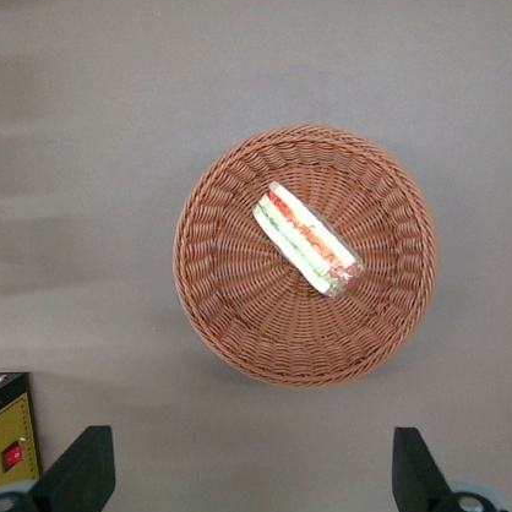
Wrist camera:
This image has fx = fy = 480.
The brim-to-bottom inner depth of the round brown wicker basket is 4.6cm.
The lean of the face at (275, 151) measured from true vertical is 28 degrees.
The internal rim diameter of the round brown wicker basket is 27.2cm.
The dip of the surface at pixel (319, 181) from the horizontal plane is 3 degrees.
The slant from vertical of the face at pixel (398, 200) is 26 degrees.
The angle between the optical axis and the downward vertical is 8 degrees.
